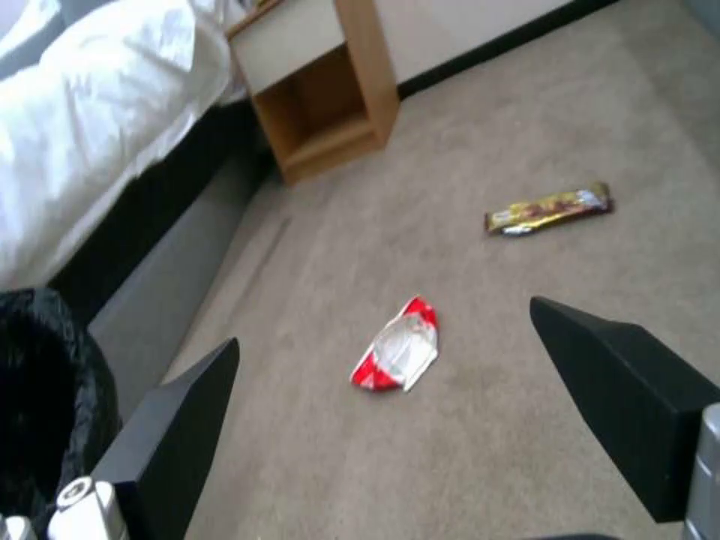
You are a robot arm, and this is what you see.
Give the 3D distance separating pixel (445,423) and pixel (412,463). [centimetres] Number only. 5.8
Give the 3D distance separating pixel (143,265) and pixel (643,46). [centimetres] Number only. 128.1
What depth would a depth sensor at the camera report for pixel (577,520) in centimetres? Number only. 36.1
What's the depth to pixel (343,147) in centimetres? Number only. 124.5
